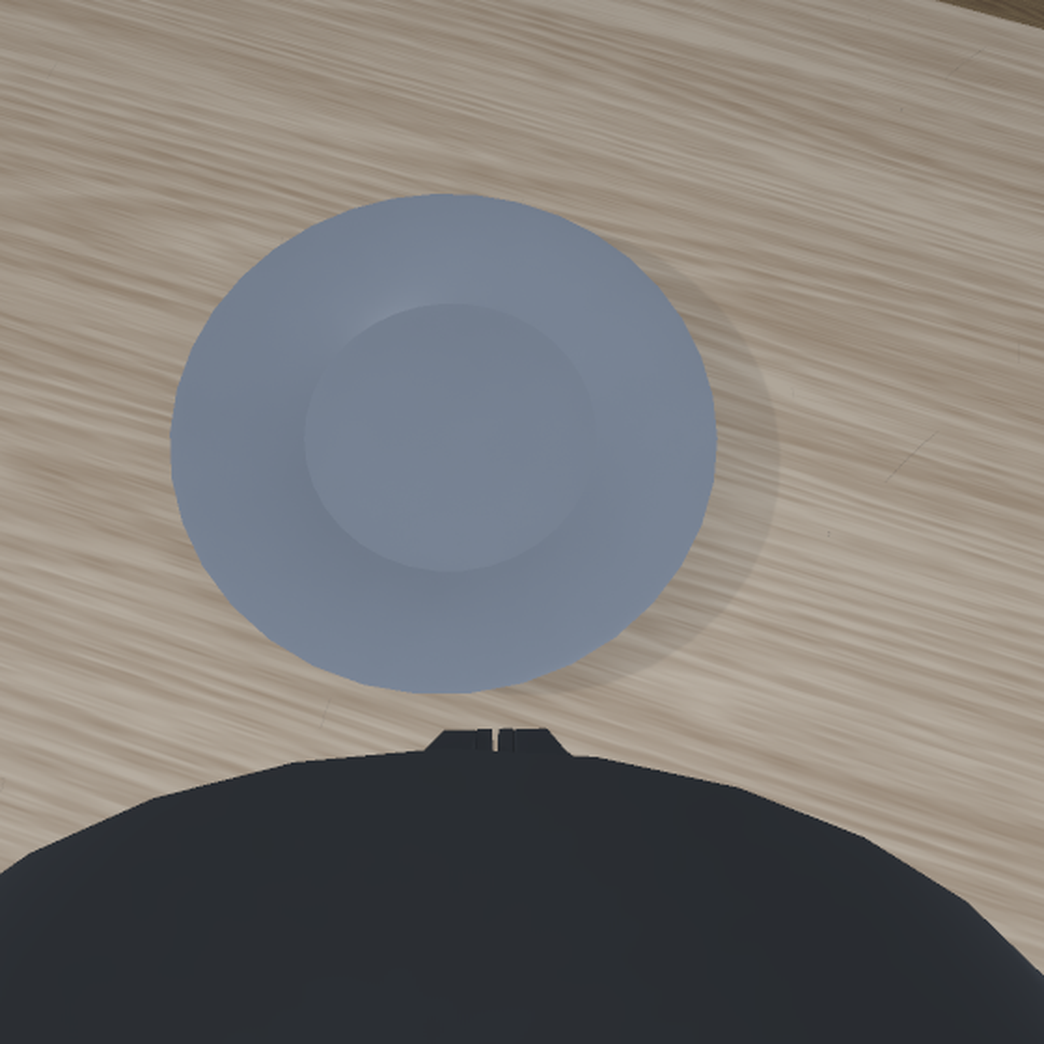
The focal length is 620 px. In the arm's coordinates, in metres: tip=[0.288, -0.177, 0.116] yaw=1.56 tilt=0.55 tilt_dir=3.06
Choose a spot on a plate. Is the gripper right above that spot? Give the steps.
Plate: pixel (442, 444)
Where the gripper would land: (493, 726)
Error right in the image ≈ -0.017 m
Error up in the image ≈ 0.092 m
Image right, in the arm's axes = (cos(yaw), sin(yaw)) = (cos(1.56), sin(1.56)) = (0.011, 1.000)
Image up, in the arm's axes = (-sin(yaw), cos(yaw)) = (-1.000, 0.011)
Move = error right × image right + error up × image up = -0.017 × (0.011, 1.000) + 0.092 × (-1.000, 0.011) = (-0.092, -0.016) m
New position = tip + move = (0.288, -0.177) + (-0.092, -0.016) = (0.196, -0.193) m
Length of the move = √((-0.092)² + (-0.016)²) = 0.093 m
Lined up (within 0.02 m)? 0.093 ≥ 0.02, so no
